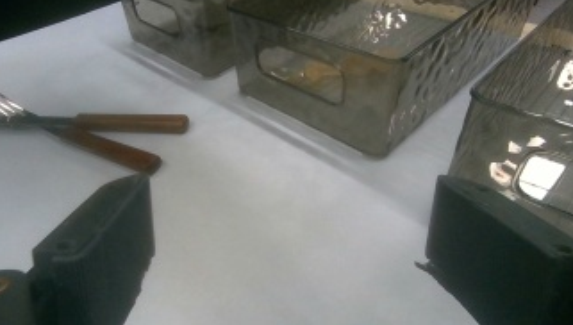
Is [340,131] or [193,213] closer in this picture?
[193,213]

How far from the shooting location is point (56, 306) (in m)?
0.062

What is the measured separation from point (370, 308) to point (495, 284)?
0.126m

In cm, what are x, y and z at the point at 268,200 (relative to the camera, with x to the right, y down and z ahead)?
(-1.2, 2.5, 25.2)

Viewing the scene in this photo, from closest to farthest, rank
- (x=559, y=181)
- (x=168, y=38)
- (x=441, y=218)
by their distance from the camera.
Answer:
(x=441, y=218)
(x=559, y=181)
(x=168, y=38)

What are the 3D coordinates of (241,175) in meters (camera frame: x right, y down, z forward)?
(-0.032, 0.009, 0.270)

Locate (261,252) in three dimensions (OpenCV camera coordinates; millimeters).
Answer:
(-15, 52, 222)

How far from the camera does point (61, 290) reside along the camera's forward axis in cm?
6.1

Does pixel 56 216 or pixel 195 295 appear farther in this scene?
pixel 56 216

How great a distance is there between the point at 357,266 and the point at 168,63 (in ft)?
0.960

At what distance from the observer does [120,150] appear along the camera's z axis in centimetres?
27.8

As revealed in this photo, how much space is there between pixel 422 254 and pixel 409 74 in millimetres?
108

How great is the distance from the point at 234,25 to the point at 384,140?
14.6cm

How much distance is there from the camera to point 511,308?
76mm

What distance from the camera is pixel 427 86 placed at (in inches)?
10.87

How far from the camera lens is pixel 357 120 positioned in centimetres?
26.9

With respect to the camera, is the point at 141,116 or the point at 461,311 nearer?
the point at 461,311

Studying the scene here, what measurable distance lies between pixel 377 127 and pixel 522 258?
193mm

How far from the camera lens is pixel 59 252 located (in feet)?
0.202

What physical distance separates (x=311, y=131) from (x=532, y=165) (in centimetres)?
15.0

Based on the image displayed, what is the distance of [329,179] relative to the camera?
0.266 meters

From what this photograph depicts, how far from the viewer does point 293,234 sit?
0.232m

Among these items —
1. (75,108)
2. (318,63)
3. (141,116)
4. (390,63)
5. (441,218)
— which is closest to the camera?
(441,218)
